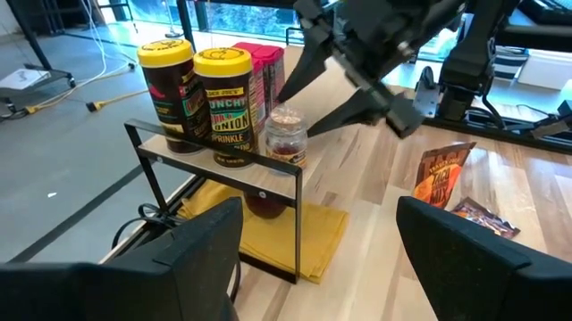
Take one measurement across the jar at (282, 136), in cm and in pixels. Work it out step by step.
Physical size: about 4.0 cm
Edge pixels: (265, 136), (307, 136)
Size in the image = 307 - 265 = 42 px
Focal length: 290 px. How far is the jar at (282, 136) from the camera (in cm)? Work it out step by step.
Depth = focal length * physical size / size in the image = 290 * 4.0 / 42 = 27.6 cm
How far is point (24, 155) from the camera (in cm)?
181.6
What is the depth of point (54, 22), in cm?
347.0
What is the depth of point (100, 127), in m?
2.06
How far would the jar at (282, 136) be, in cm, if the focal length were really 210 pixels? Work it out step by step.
Depth = focal length * physical size / size in the image = 210 * 4.0 / 42 = 20.0 cm
